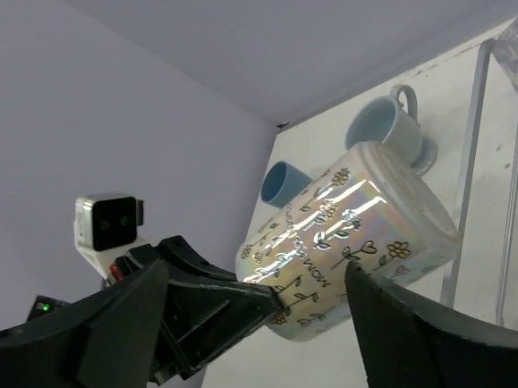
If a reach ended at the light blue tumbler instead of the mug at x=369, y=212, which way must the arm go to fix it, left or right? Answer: Right
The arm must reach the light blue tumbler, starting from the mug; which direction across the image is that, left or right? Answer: Left
